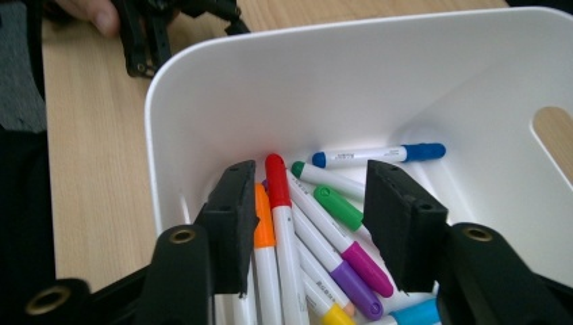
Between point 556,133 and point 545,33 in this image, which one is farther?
point 556,133

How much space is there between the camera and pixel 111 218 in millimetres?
231

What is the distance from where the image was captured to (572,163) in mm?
326

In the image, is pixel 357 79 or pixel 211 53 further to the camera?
pixel 357 79

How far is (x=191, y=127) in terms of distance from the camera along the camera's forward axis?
162 millimetres

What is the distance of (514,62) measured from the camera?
206 millimetres

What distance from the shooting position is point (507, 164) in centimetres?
23.6

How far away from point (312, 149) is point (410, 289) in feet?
0.625

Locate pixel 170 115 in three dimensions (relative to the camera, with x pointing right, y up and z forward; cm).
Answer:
(-5.3, 2.1, 13.4)

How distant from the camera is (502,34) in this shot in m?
0.186

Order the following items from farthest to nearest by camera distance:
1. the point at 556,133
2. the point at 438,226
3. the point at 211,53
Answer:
the point at 556,133 > the point at 211,53 > the point at 438,226

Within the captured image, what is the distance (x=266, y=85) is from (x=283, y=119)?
0.042 metres

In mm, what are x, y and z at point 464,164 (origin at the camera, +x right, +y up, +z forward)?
(166, -2, 271)

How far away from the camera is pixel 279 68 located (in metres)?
0.156

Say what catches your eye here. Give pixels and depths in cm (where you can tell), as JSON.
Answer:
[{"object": "markers", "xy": [307, 224], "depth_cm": 23.2}, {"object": "orange marker", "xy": [262, 224]}, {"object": "bin wall", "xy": [338, 81], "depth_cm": 18.5}]

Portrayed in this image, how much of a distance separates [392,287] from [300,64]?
0.175 metres

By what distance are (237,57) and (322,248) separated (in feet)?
0.505

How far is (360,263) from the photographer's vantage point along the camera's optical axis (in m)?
0.221
